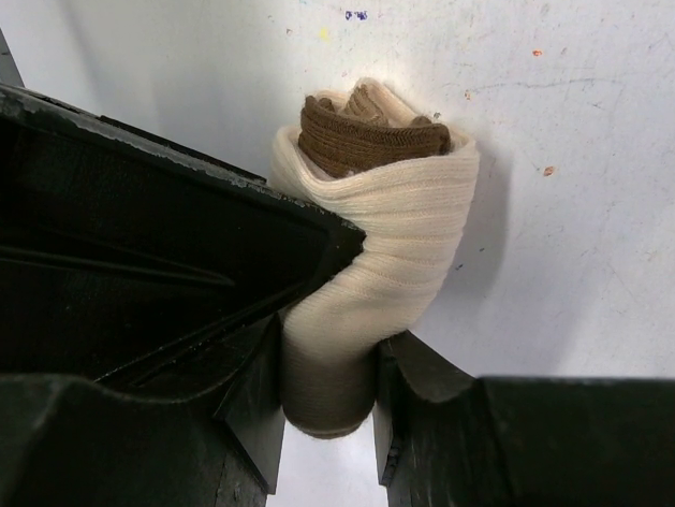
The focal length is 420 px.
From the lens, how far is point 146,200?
9.1cm

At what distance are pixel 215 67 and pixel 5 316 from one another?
0.096m

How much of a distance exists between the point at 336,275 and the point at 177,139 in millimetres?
103

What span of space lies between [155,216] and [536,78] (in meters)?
0.091

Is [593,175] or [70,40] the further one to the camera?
[70,40]

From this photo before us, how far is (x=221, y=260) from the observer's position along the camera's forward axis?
4.03 inches

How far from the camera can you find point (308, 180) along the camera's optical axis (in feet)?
0.313

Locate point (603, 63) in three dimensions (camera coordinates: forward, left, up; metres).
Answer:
(0.086, -0.056, 0.040)

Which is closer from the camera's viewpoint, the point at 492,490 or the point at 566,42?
the point at 492,490

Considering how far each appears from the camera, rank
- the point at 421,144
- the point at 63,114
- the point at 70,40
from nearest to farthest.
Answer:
the point at 63,114 < the point at 421,144 < the point at 70,40

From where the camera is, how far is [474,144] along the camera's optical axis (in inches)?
4.17

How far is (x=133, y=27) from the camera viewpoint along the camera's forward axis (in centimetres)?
14.9

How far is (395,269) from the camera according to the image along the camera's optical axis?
0.101 meters

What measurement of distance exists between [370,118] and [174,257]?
5.8cm

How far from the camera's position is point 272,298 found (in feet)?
0.349

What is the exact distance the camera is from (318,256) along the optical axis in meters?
0.103

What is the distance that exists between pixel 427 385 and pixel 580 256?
2.56 inches

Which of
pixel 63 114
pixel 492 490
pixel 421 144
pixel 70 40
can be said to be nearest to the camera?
pixel 492 490

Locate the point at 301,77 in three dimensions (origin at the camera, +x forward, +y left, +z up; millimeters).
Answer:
(125, 11, 52)

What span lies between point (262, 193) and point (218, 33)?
69mm

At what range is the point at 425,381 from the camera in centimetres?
7.4

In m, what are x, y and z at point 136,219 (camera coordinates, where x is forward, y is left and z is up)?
(0.092, 0.043, 0.007)
